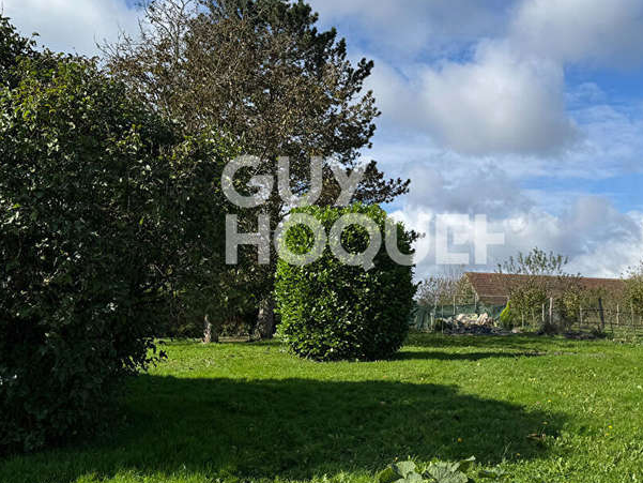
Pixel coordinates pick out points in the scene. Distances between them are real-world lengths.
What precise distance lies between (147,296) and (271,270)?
44.9 feet

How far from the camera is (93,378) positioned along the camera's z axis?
19.6ft

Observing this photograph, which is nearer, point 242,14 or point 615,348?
point 615,348

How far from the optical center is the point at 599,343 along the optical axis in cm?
1869

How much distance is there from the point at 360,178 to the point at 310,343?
464 inches

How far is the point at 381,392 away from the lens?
29.6 ft

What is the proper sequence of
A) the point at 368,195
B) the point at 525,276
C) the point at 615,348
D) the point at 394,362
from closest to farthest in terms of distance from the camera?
the point at 394,362 < the point at 615,348 < the point at 368,195 < the point at 525,276

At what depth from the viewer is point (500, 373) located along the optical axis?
412 inches

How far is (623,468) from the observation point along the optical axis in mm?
5185

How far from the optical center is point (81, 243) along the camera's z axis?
225 inches

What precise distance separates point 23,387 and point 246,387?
3.96m

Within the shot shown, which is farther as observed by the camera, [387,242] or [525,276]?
[525,276]

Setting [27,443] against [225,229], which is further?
[225,229]

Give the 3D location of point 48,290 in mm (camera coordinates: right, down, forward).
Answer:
(-2377, 423, 5735)

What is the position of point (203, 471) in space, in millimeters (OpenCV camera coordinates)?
(-977, 1929, 5491)

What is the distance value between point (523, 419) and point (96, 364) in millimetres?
4560

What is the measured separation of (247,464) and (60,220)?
106 inches

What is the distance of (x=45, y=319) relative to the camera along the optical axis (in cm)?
562

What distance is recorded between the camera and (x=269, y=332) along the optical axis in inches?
864

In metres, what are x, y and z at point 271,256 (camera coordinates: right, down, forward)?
(-1.54, 0.45, 20.02)

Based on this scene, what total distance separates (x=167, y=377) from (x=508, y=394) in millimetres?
5245

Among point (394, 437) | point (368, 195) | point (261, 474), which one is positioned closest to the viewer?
point (261, 474)

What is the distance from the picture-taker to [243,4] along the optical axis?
1041 inches
